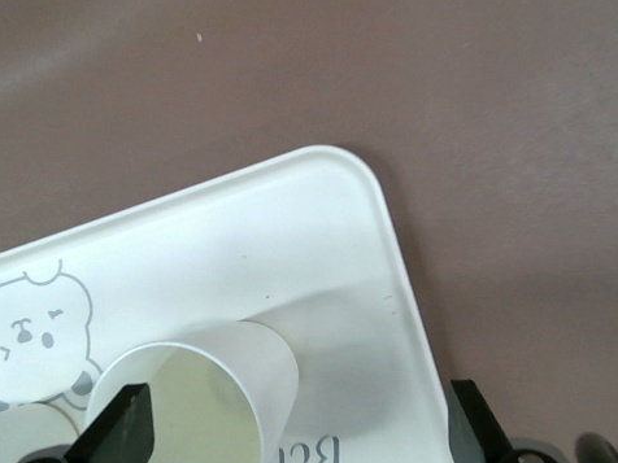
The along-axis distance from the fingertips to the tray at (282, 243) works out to 0.109 m.
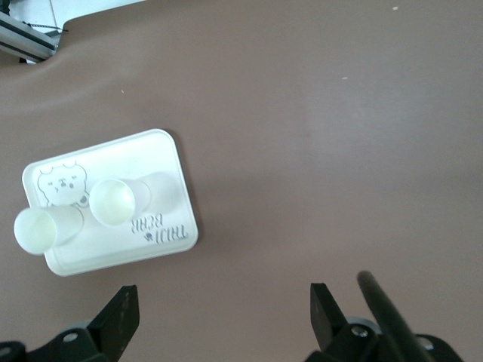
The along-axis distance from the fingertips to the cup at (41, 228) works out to 0.307 m.
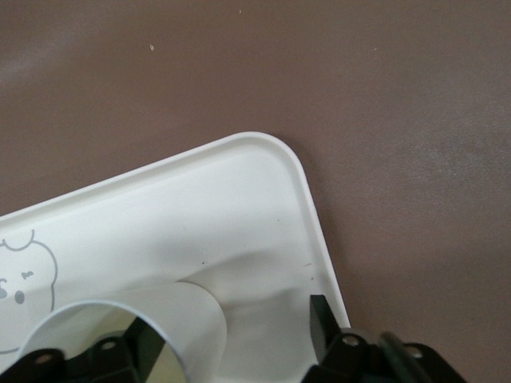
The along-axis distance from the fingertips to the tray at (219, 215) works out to 0.034 m.
